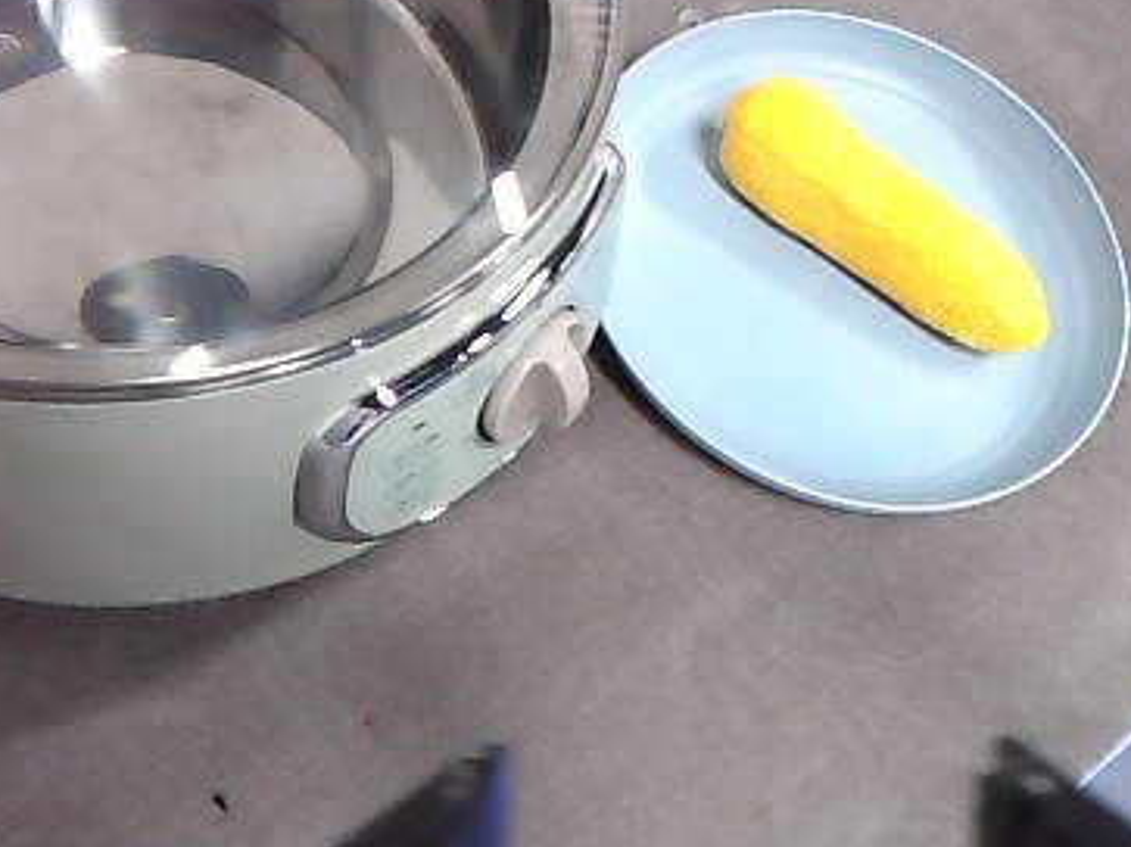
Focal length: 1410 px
**Question:** How wide does the hand have to open to take the yellow corn? Measure in metres.
**Answer:** roughly 0.040 m

**Question:** How long is the yellow corn, measured along its longest visible side? Measure in metres.
**Answer:** roughly 0.135 m

**Question:** Find the distance between the yellow corn and the camera. Measure in metres.
**Answer:** roughly 0.481 m

**Question:** Which one is less deep in the scene, the sage-green steamer or the light-blue plate?
**Answer:** the sage-green steamer

